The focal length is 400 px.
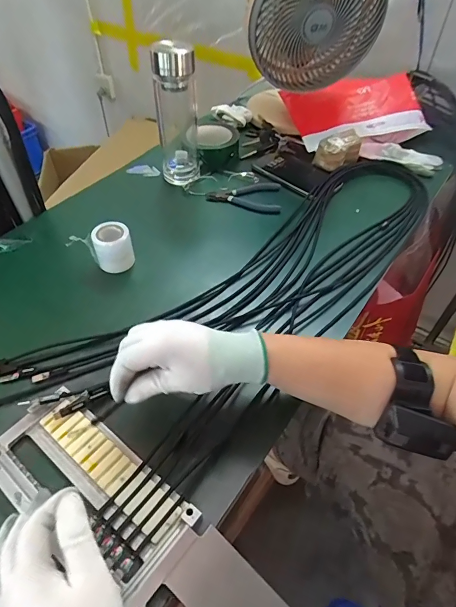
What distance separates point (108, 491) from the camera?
1.185ft

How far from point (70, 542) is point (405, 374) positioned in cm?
30.7

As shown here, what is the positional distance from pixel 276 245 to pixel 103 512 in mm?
413

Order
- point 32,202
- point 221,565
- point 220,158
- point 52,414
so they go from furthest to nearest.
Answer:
point 220,158 > point 32,202 > point 52,414 > point 221,565

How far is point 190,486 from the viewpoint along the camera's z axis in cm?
36.5

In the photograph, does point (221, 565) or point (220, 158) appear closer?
point (221, 565)

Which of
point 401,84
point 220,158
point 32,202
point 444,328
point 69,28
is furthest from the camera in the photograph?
point 69,28

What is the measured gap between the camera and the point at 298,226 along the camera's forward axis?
24.10 inches

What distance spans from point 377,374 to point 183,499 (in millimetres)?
212

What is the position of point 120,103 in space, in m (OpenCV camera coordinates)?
(-0.454, -0.847, 1.672)

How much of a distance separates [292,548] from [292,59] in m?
1.036

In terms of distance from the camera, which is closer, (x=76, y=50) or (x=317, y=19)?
(x=317, y=19)

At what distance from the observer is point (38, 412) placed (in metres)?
0.404

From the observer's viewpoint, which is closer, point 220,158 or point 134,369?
point 134,369

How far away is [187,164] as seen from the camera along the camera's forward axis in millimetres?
712

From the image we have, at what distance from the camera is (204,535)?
336 mm

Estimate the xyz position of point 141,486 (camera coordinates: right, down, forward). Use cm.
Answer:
(-7.9, 16.8, 36.3)

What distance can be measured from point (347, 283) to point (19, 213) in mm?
514

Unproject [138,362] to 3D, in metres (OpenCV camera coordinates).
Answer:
(-0.080, 0.053, 0.353)

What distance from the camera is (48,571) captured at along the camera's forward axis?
27.2cm

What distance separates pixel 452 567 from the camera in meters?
0.375

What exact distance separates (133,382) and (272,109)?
2.230ft

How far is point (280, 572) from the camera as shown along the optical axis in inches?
35.87
